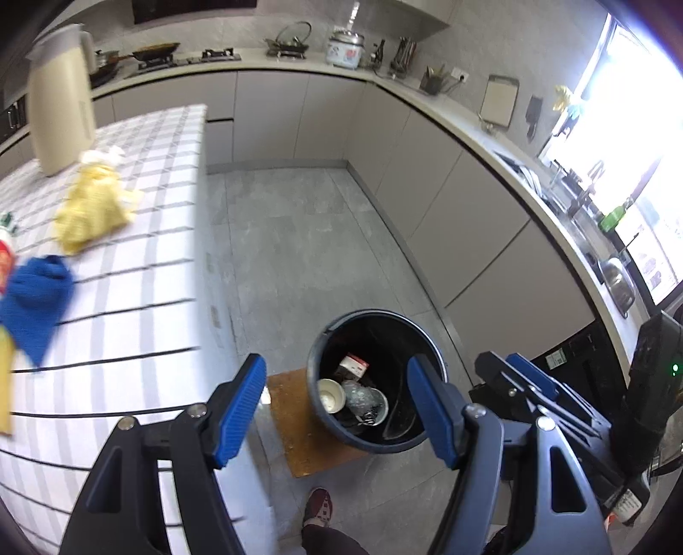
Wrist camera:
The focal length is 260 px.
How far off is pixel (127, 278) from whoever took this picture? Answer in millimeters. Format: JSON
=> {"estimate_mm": 168}
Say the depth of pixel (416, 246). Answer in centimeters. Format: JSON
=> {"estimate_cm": 136.0}
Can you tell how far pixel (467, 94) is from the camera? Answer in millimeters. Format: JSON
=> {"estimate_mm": 1207}
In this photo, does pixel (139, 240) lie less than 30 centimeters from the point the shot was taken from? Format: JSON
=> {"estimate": true}
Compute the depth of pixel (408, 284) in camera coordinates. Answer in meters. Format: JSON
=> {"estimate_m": 1.399}
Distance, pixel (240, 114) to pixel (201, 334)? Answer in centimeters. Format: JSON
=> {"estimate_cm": 160.3}
